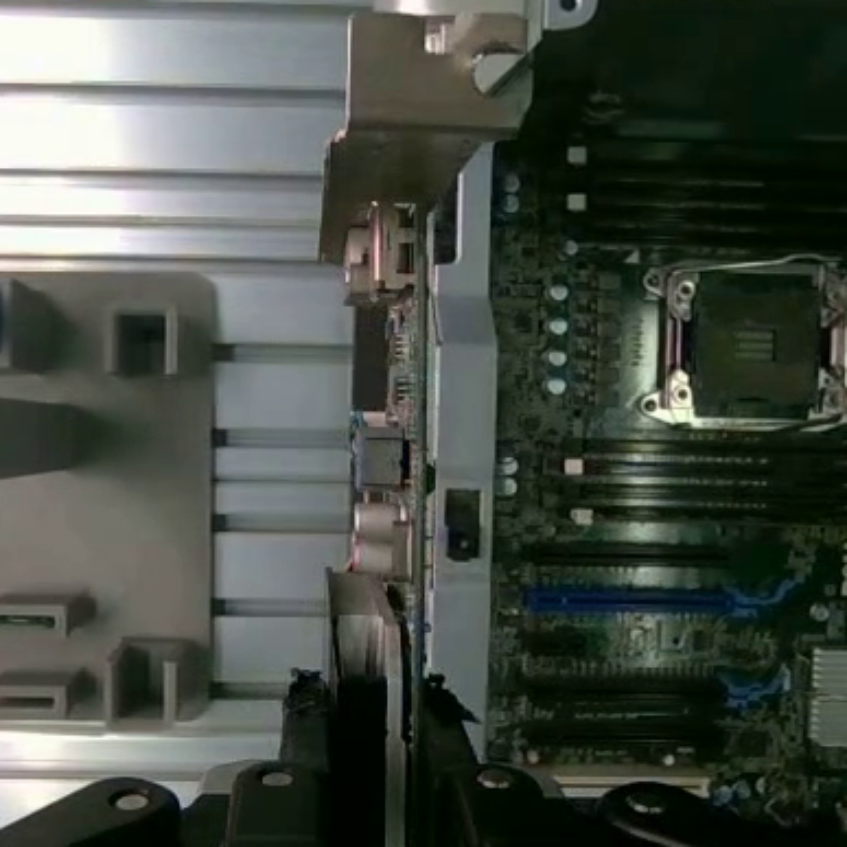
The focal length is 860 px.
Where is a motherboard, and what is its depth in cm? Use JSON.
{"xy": [762, 506], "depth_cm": 39.0}
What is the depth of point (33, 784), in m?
0.409
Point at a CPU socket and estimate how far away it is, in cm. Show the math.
Location: (753, 329)
Opposite edges: (662, 339), (843, 345)
Apparent size = √((843 - 662)² + (345 - 339)²) = 181 px
True size ≈ 8.2 cm
Distance from the camera = focal length · true size / apparent size = 860 · 8.2 / 181 = 39.0 cm
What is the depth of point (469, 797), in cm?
10.2
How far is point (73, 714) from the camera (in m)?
0.382
